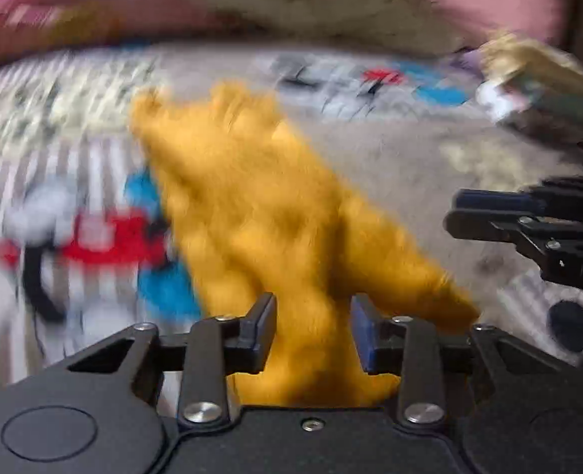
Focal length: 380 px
Compared with the spot at column 5, row 169, the spot at column 211, row 78 is farther from the lens by 8.4 inches.
Measured from the camera, the closer of the spot at column 565, row 263 and the spot at column 536, row 130 is the spot at column 565, row 263.
Between the spot at column 5, row 87 and the spot at column 472, row 34, the one that comes first in depth is the spot at column 5, row 87.
Seen from the camera, the spot at column 35, row 71 lies at a depth of 20.8 inches.
Taking depth into account, the spot at column 211, row 78 and the spot at column 536, row 130 are 21.6 inches apart.
The real-world distance between the spot at column 5, row 87 and the spot at column 565, row 263 is approximately 30.4 inches.
Going straight from the spot at column 5, row 169 to the spot at column 472, row 34 covers 49.3 inches.
